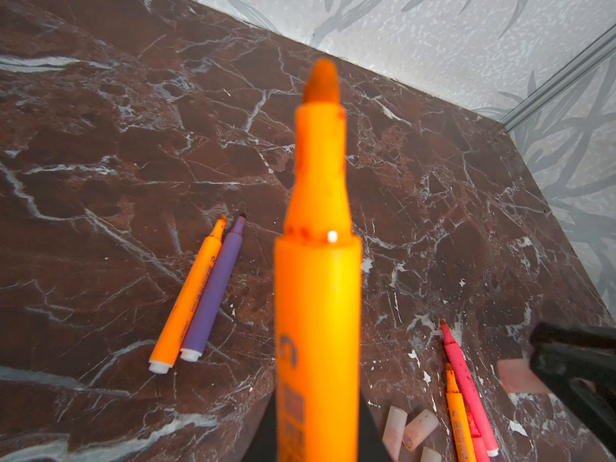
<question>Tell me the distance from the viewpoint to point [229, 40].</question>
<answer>The camera is separated from point [229, 40] by 14.5 inches.</answer>
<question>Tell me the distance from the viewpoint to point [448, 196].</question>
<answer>The camera is separated from point [448, 196] by 16.7 inches.</answer>
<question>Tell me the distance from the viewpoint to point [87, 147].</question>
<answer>The camera is separated from point [87, 147] by 9.1 inches.</answer>
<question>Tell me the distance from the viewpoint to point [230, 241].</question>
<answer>The camera is separated from point [230, 241] by 9.2 inches.</answer>
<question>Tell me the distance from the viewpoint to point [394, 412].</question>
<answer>The camera is separated from point [394, 412] by 8.9 inches.</answer>
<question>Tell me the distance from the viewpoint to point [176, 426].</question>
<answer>The camera is separated from point [176, 426] by 7.0 inches.</answer>
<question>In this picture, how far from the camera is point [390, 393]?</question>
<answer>Point [390, 393] lies at roughly 9.6 inches from the camera.</answer>
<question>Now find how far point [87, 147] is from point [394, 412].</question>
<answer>The Euclidean distance from point [394, 412] to point [87, 147] measures 13.5 inches.</answer>
